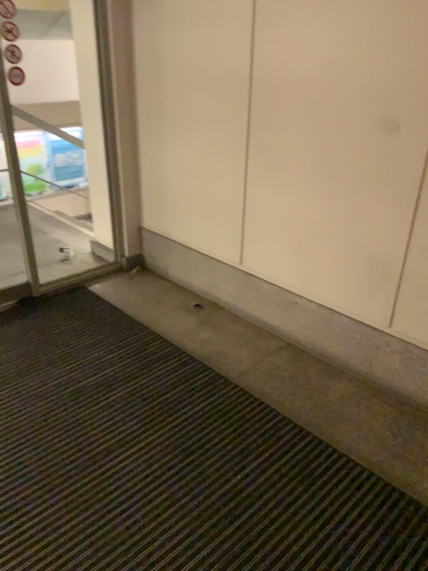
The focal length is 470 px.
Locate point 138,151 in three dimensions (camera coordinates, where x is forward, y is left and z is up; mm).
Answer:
(3078, 487, 829)

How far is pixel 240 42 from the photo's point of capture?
88.3 inches

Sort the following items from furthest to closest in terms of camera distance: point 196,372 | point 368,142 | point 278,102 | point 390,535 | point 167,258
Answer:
point 167,258 > point 196,372 > point 278,102 > point 368,142 > point 390,535

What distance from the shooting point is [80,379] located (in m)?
2.28

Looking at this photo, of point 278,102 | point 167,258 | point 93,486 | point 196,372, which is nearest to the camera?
point 93,486

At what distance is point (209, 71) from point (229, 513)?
2.05 m

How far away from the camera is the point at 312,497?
170 centimetres

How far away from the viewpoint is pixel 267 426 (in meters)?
2.02

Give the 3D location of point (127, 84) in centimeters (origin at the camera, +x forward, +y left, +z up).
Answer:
(290, 53, 119)

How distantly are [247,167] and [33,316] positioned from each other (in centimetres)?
152

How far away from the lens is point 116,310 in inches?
114

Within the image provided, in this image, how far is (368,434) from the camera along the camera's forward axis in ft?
6.45

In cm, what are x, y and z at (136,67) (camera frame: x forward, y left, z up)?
(283, 46, 127)

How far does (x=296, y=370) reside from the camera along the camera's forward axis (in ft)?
7.75

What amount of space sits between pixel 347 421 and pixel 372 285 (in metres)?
0.61

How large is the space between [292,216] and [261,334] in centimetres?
70

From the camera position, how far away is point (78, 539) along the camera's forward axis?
154cm

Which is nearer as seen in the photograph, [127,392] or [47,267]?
[127,392]

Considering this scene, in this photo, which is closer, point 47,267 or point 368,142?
point 368,142

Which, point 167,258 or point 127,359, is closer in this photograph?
point 127,359

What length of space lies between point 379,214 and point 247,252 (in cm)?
84

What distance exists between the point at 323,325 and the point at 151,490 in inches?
45.8

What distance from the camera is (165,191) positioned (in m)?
3.03
